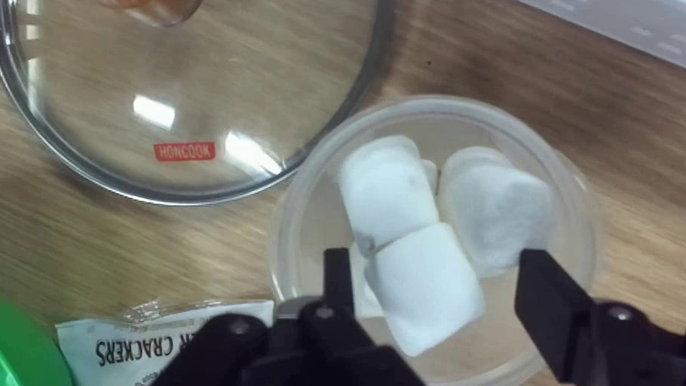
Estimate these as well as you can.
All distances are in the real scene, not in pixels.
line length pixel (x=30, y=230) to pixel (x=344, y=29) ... 164 millimetres.
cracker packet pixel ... (x=120, y=364)
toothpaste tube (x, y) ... Can't see any toothpaste tube.
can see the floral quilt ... False.
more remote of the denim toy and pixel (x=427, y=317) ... Not in frame.
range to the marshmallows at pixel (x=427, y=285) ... 152 millimetres.
